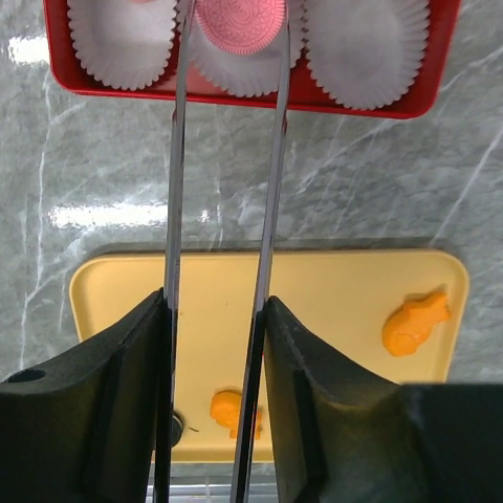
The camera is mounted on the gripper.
Would the orange fish cookie at (x=408, y=329) appear on the left or right if this photo were shown unmirrored? right
To tow the orange fish cookie at (x=408, y=329) toward the nearer side edge of the picture, do you pull it right? yes
